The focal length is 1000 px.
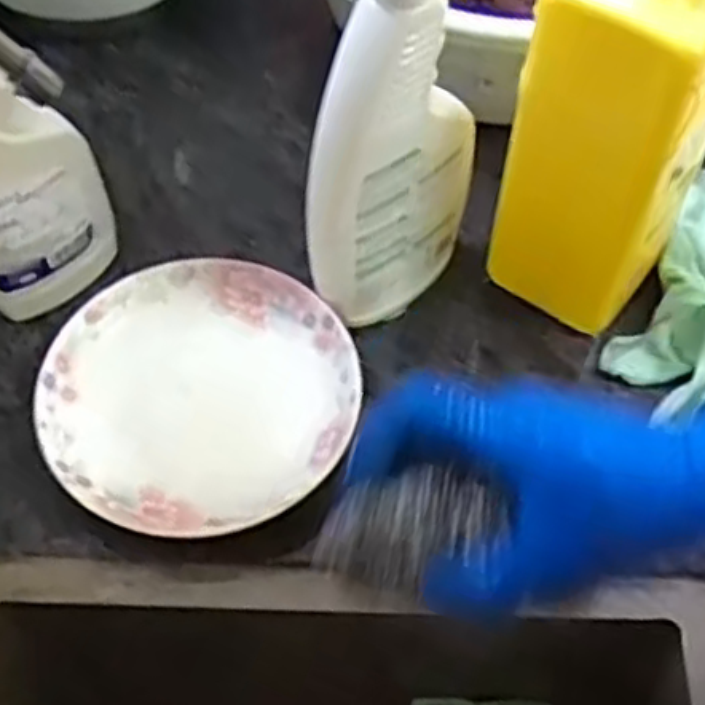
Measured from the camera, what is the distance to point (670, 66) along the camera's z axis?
0.450 m

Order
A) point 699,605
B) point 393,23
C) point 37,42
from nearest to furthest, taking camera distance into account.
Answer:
point 393,23 < point 699,605 < point 37,42

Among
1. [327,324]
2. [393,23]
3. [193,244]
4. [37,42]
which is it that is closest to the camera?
[393,23]

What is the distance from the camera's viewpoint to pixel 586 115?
504mm

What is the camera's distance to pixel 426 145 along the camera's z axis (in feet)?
1.678

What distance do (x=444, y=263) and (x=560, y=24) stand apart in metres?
0.178

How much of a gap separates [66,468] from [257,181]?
242mm

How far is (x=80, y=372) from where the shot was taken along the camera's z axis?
0.575m

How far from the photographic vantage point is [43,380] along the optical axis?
0.553 metres

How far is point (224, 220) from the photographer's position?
65.9 cm

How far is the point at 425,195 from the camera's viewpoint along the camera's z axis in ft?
1.776

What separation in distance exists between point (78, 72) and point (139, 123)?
7.0 cm

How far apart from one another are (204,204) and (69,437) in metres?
0.197

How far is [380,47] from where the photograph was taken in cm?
45.0

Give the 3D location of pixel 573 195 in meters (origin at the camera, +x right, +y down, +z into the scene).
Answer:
(0.120, -0.085, 0.553)

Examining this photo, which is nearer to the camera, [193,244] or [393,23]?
[393,23]

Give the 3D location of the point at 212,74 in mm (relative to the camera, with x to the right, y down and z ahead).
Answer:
(-100, -197, 725)

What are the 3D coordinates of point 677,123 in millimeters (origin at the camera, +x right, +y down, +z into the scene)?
(153, -107, 481)

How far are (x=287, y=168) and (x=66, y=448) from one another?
24.6cm

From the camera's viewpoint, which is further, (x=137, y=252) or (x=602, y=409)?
(x=137, y=252)

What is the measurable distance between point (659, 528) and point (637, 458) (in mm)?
28

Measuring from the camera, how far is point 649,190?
1.744ft

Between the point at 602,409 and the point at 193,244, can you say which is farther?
the point at 193,244
